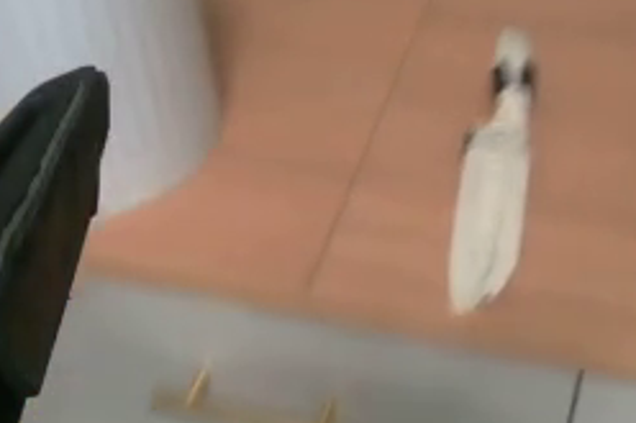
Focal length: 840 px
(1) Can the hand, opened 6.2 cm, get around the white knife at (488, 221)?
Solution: Yep.
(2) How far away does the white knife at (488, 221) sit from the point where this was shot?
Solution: 49.1 cm.
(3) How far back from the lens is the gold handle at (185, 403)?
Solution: 60.1 cm.
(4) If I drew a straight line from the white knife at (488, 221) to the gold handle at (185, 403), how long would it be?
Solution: 27.0 cm.
